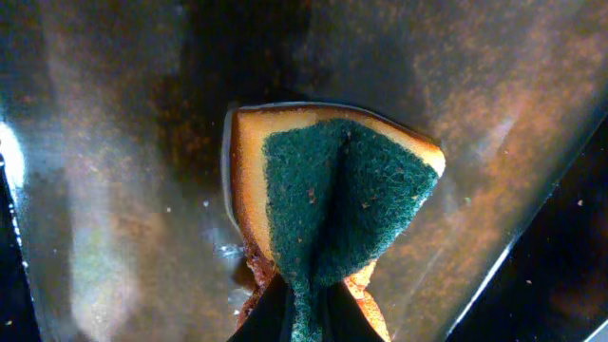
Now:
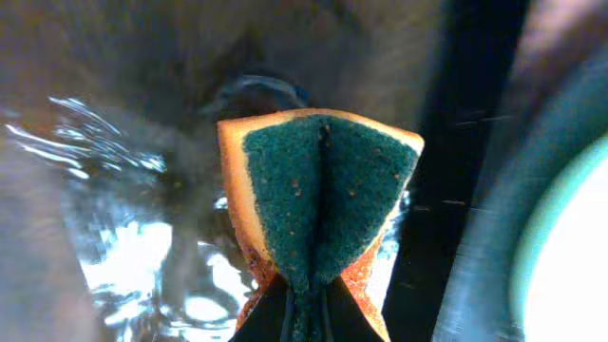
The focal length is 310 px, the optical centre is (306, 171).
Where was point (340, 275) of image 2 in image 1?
on the gripper
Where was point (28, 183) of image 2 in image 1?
[78, 98]
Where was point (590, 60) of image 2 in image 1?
out of view
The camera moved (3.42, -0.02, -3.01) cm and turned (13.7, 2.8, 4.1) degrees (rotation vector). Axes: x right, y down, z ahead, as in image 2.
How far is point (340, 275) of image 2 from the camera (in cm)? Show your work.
In image 1: it moves with the camera, so can't triangulate
Depth ≈ 8.0 cm
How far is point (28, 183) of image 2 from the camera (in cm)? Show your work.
In image 1: (78, 98)
Lens distortion: small
Corrected for the turn = (78, 98) rotated by (-13.7, -2.8, -4.1) degrees = (57, 189)
Parallax in x = 57 - 28 = 29 px
Pixels from centre = 57 - 306 = -249 px
Depth = (focal length · move right - pixels from centre · move ahead) / parallax = (310 · 3.42 - (-249) · (-3.01)) / 29 = (1060.2 - 749.49) / 29 = 310.71 / 29 = 10.7 cm
